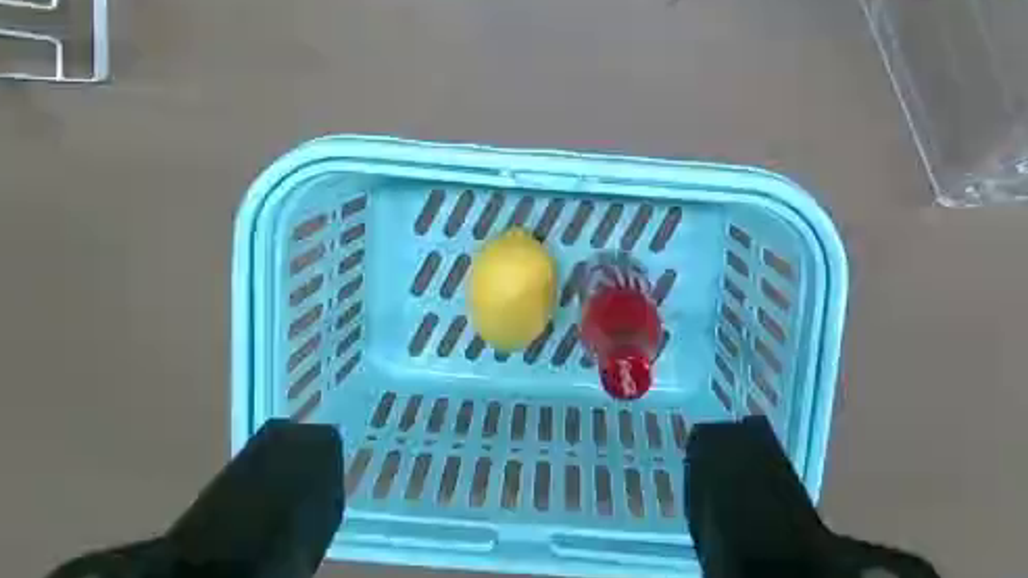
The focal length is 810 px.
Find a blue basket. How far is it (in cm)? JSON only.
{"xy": [493, 460], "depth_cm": 52.0}
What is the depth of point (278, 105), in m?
0.585
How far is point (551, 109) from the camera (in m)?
0.586
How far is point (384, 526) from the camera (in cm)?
44.9
